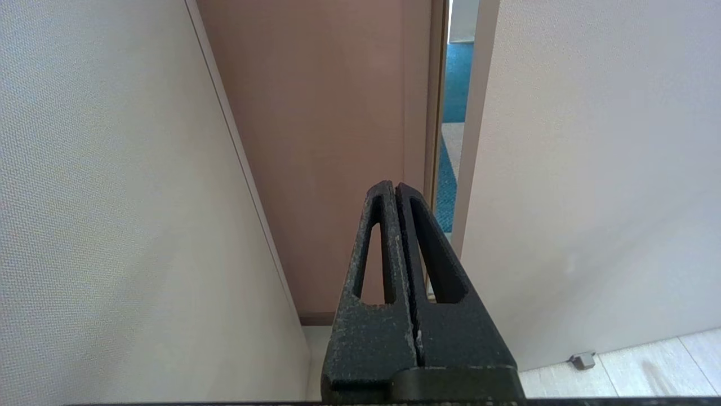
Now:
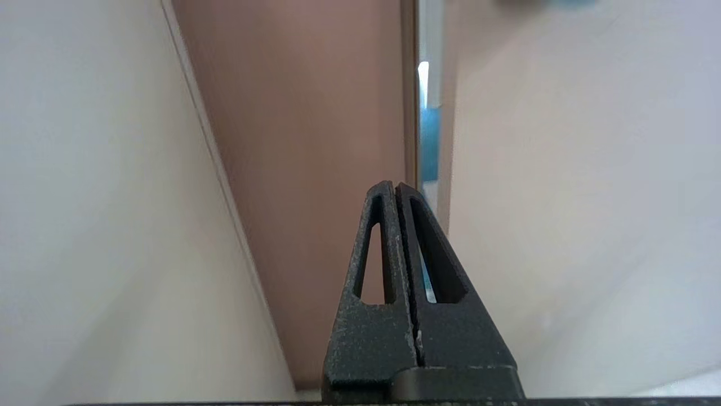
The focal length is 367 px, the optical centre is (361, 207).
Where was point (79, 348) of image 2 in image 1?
[43, 259]
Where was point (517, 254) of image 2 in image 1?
[548, 191]
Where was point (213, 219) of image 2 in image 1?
[211, 139]
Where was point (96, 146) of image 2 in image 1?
[55, 23]
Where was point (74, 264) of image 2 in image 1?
[30, 161]
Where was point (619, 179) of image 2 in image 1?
[684, 105]
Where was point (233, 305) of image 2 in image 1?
[235, 234]
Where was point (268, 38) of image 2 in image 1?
out of view
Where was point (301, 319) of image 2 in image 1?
[307, 255]
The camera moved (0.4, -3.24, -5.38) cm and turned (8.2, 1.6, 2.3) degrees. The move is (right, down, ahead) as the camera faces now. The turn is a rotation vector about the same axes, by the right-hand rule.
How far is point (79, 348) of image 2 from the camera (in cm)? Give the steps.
In image 1: (43, 259)
Lens distortion: small
Corrected for the turn = (43, 259) rotated by (-8.2, -1.6, -2.3) degrees = (17, 330)
Parallax in x = 17 - 79 = -62 px
Pixels from centre = 17 - 361 = -344 px
Depth = (focal length * move right - pixels from centre * move ahead) / parallax = (367 * 0.4 - (-344) * (-5.38)) / (-62) = (146.8 - 1850.72) / (-62) = -1703.92 / (-62) = 27.5 cm
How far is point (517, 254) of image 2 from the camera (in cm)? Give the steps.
In image 1: (548, 191)
Lens distortion: small
Corrected for the turn = (548, 191) rotated by (-8.2, -1.6, -2.3) degrees = (536, 236)
Parallax in x = 536 - 517 = 19 px
Pixels from centre = 536 - 361 = 175 px
Depth = (focal length * move right - pixels from centre * move ahead) / parallax = (367 * 0.4 - 175 * (-5.38)) / 19 = (146.8 - (-941.5)) / 19 = 1088.3 / 19 = 57.3 cm
